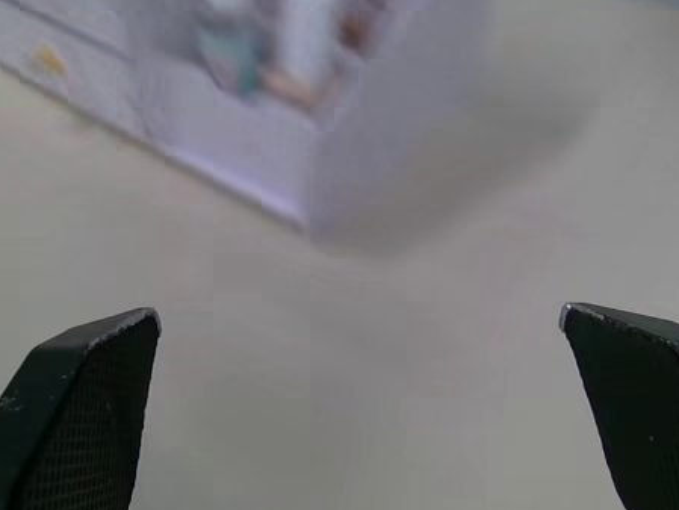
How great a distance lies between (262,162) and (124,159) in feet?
0.328

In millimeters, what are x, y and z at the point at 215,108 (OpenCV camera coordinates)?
(-66, -77, 314)

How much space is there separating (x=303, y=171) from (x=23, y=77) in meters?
0.239

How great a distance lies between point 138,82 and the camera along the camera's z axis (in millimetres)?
331

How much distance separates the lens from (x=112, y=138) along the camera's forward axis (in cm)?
37.1

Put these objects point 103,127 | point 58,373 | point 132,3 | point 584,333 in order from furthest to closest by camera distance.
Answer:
point 103,127 → point 132,3 → point 584,333 → point 58,373

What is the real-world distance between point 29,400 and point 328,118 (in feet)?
0.785

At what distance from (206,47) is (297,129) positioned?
70 millimetres

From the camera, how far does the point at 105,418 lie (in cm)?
7.3

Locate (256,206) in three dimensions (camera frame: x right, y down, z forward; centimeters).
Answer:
(-4.8, -2.8, 34.6)

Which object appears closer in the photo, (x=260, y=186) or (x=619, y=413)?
(x=619, y=413)

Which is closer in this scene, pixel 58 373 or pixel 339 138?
pixel 58 373

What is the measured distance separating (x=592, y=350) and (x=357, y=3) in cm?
23.2

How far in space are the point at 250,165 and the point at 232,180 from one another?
1.7 centimetres

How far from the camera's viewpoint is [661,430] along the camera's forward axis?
0.076 m

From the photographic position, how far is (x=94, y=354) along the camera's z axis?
73 mm

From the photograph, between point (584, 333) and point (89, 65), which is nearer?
point (584, 333)

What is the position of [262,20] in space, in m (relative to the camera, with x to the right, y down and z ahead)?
(-0.039, -0.117, 0.298)

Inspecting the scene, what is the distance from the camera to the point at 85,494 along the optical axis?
0.066 m

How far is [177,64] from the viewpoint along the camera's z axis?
31.3 cm

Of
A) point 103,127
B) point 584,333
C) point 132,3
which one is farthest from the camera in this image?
point 103,127

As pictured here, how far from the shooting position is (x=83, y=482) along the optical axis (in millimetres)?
66

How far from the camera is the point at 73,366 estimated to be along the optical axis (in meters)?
0.068
